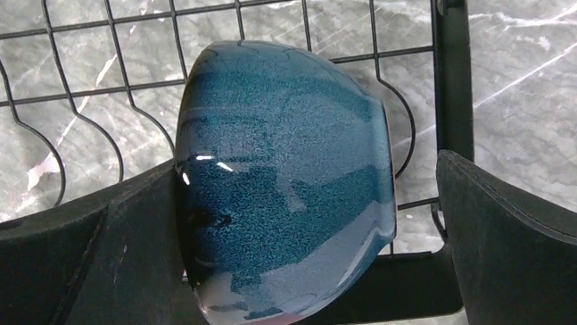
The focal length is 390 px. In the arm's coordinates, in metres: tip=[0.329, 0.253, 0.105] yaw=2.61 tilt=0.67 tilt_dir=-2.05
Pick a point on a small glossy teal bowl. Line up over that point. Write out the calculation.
Small glossy teal bowl: pixel (283, 157)
Going straight down, the gripper lands at: (321, 157)
Offset right in the image ≈ -0.010 m
Offset up in the image ≈ 0.008 m
Image right, in the arm's axes = (cos(yaw), sin(yaw)) = (cos(2.61), sin(2.61)) = (-0.862, 0.507)
Image up, in the arm's axes = (-sin(yaw), cos(yaw)) = (-0.507, -0.862)
Move = offset right · image right + offset up · image up = -0.010 · (-0.862, 0.507) + 0.008 · (-0.507, -0.862) = (0.005, -0.012) m
Target = tip + move = (0.329, 0.253) + (0.005, -0.012) = (0.334, 0.241) m
Distance to move = √(0.005² + (-0.012)²) = 0.013 m
Lined up already (within 0.02 m)? 0.013 < 0.02, so yes
